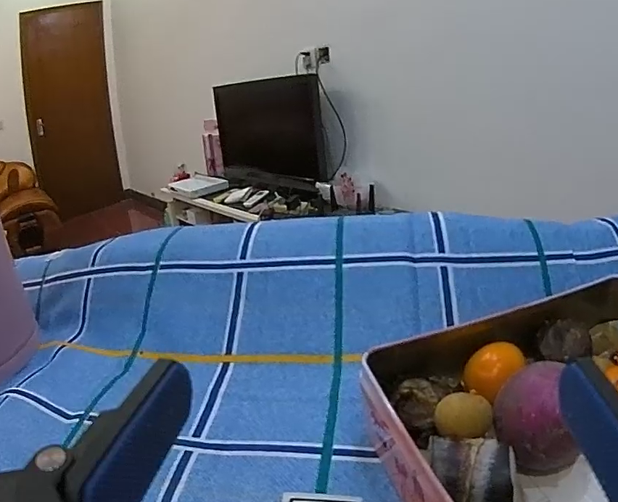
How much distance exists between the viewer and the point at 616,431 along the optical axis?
0.223ft

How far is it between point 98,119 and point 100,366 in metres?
4.39

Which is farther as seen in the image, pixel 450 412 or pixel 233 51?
pixel 233 51

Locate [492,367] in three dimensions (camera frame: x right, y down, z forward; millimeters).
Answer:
(97, 63, 217)

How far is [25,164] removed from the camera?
10.856ft

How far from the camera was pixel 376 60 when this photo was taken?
1.56m

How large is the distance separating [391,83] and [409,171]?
1.114 ft

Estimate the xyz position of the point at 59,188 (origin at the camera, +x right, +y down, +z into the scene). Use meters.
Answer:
(-2.493, -0.584, 3.858)

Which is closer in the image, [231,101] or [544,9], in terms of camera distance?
[544,9]

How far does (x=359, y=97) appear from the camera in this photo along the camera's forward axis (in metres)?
1.68

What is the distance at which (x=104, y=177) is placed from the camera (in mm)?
4162

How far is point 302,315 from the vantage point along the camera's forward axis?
1.047 feet

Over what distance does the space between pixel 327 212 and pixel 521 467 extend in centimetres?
145.7

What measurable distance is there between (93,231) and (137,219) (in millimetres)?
417

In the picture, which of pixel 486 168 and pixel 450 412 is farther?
pixel 486 168

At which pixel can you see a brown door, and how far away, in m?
(67,104), 3.724 m

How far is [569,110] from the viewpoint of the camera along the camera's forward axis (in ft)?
3.53

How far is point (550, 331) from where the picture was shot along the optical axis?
0.791 ft

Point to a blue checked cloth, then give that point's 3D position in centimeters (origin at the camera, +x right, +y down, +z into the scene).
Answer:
[270, 306], at (-2.9, 4.1, 32.9)

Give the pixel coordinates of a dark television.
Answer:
(270, 128)
